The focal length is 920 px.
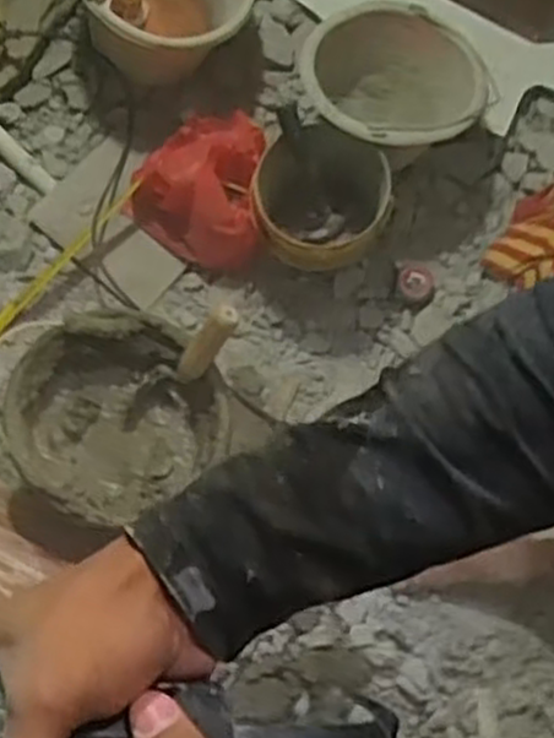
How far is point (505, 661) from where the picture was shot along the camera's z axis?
1299 mm

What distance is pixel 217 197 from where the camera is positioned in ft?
4.152

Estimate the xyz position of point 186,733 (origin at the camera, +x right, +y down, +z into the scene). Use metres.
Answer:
(-0.034, 0.133, 0.347)

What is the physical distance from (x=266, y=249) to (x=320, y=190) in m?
0.122

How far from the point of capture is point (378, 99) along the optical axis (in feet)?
4.413

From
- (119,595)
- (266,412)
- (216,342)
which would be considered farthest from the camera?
(266,412)

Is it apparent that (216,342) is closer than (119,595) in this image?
No

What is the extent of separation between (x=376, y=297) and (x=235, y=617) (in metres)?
1.034

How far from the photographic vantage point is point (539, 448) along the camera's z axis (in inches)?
15.11

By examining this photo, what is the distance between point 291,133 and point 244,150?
0.265 feet

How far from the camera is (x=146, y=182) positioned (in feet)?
4.213

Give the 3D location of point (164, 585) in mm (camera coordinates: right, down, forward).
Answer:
(-44, 84, 367)

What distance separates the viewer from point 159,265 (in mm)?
1354

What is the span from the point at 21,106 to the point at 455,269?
0.694 meters

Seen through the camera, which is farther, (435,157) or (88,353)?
(435,157)

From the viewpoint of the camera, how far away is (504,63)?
1374 mm

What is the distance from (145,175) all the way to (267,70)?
0.290m

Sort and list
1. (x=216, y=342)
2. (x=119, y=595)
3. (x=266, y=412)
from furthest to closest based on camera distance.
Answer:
(x=266, y=412)
(x=216, y=342)
(x=119, y=595)

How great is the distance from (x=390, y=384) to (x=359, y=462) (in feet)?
0.119

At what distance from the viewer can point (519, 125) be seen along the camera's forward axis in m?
1.413

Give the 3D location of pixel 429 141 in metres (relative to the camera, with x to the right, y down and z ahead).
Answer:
(0.206, -0.310, 1.262)

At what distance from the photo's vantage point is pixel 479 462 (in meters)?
0.385

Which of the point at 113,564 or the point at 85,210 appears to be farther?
the point at 85,210
